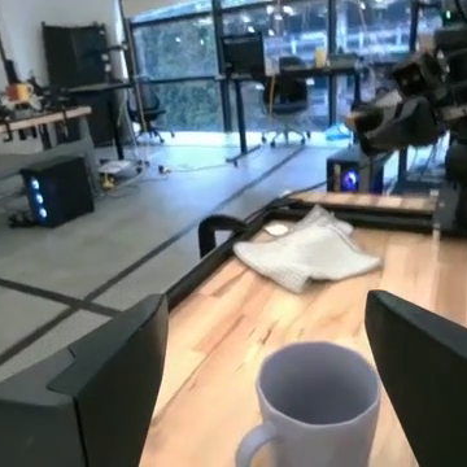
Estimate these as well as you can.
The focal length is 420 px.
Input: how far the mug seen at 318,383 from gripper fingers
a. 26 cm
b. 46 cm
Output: a
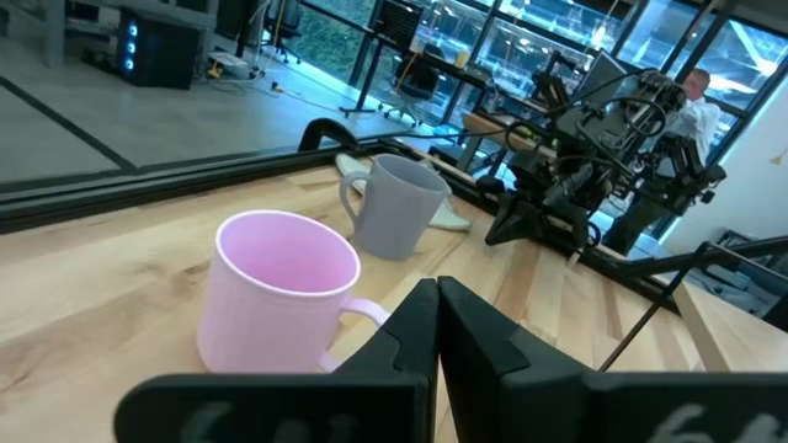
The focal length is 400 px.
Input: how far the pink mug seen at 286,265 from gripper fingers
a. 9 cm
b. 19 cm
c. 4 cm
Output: b
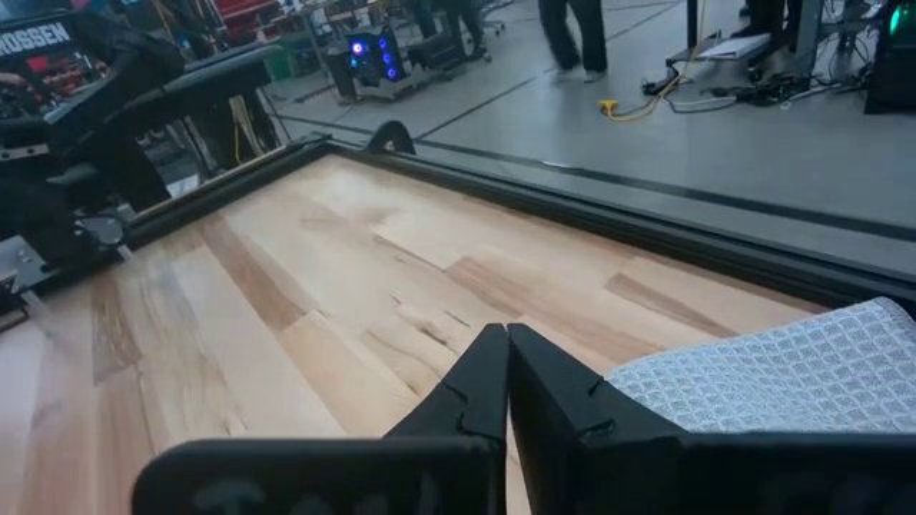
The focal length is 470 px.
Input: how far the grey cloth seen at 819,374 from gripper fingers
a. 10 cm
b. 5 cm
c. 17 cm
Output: c
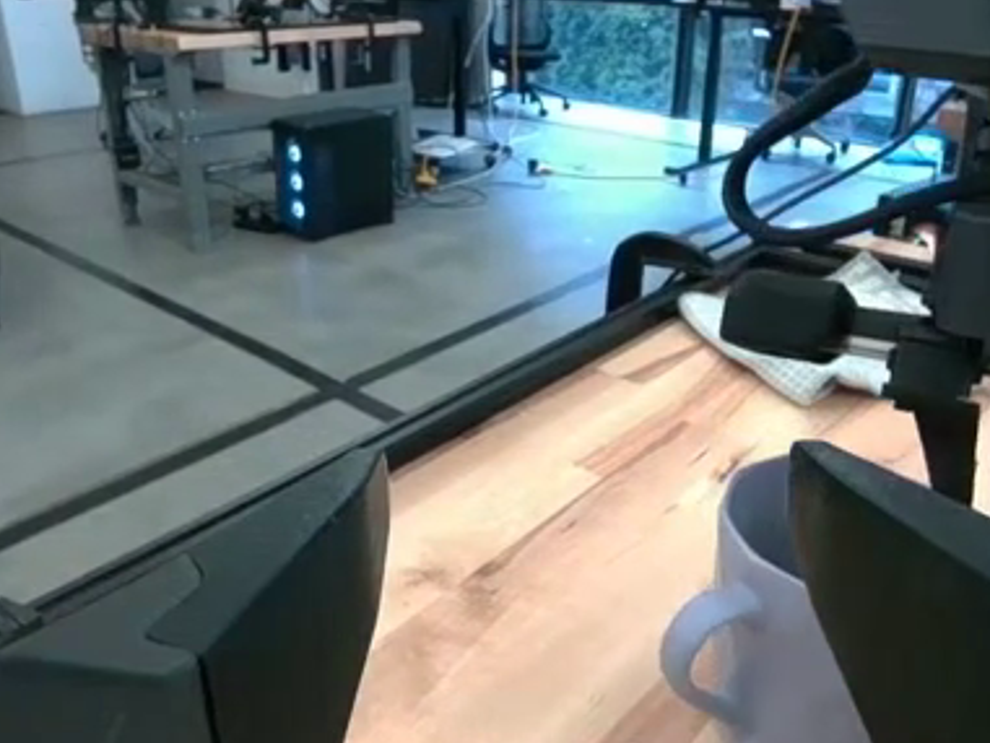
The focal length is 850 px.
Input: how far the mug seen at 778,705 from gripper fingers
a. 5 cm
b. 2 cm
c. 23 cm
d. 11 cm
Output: c
